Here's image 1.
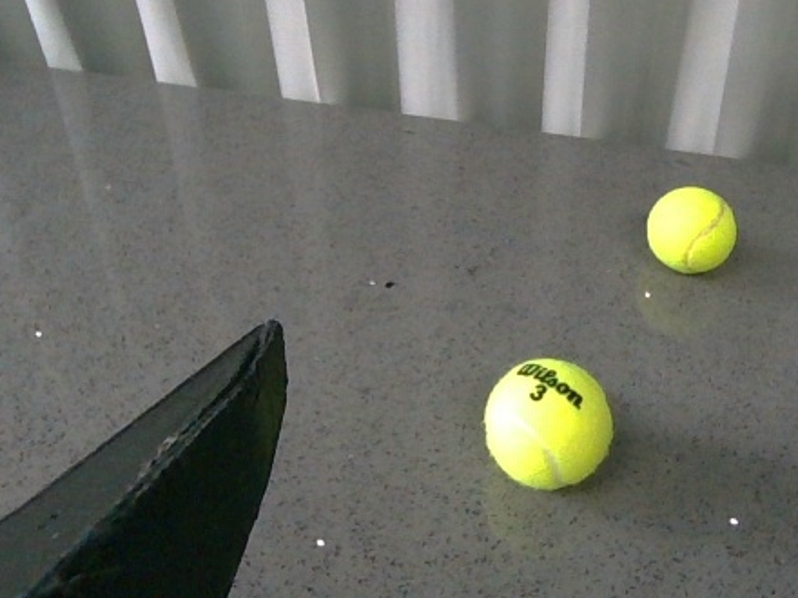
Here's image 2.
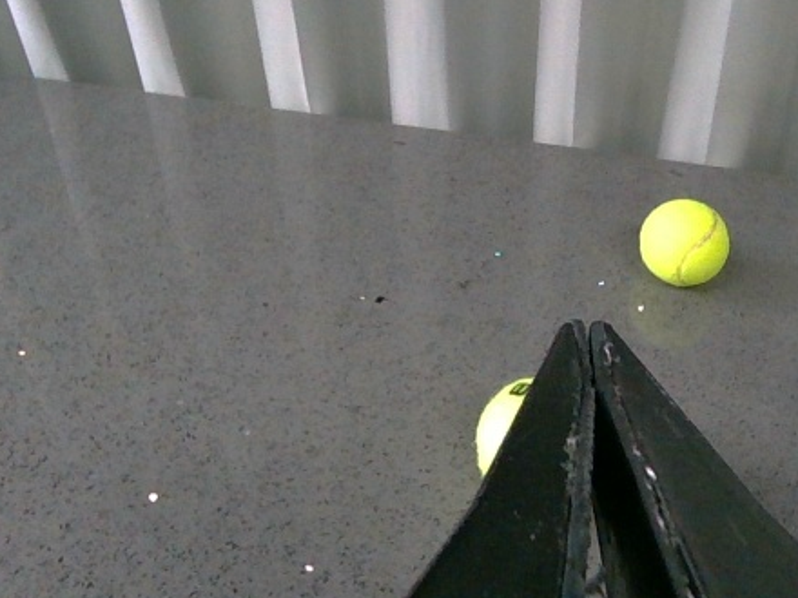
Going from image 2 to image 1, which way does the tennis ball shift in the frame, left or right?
Left.
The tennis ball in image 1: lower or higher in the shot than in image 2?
Lower.
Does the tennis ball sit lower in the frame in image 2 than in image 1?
No.
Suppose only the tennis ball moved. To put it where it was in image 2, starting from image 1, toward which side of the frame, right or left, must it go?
Right.
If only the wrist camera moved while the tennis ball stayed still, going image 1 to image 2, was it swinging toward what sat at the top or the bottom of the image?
The bottom.
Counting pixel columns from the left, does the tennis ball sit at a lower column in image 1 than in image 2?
Yes.
